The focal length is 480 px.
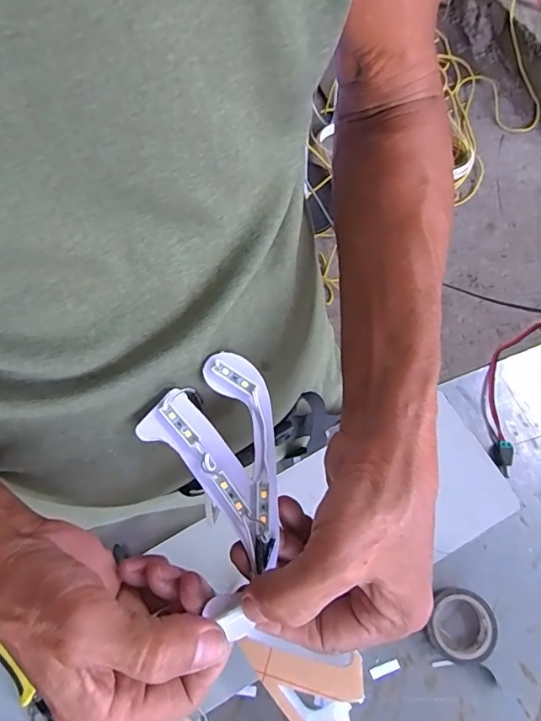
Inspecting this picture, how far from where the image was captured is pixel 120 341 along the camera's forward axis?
24.5 cm

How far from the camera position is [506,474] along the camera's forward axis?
0.456 meters

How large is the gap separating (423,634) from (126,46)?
466 mm

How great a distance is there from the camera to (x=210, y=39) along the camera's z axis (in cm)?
18.0

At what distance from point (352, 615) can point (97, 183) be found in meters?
0.224

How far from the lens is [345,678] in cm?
37.3

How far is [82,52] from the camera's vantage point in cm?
15.3

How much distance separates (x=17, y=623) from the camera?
19.8cm

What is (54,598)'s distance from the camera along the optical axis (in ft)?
0.642

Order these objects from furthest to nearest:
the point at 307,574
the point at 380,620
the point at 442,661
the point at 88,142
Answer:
the point at 442,661 → the point at 380,620 → the point at 307,574 → the point at 88,142

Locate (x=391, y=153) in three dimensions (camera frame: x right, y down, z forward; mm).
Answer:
(73, -125, 291)

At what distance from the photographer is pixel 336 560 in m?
0.194

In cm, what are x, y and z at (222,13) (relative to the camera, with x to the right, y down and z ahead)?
(-1.7, -12.7, 17.7)

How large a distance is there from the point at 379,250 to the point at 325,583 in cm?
17.9

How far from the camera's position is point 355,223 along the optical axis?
0.992 feet

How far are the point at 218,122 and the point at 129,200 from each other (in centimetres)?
5.1

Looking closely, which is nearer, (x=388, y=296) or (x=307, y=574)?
(x=307, y=574)

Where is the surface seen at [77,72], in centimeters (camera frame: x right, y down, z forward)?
(-6.3, -9.4, 15.7)

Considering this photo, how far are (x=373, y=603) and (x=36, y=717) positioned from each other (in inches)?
14.00

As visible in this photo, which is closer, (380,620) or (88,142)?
(88,142)

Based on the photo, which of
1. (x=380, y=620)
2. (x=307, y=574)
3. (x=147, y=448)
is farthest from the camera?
(x=147, y=448)

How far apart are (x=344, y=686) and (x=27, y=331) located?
0.347m

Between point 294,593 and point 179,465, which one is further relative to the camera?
point 179,465
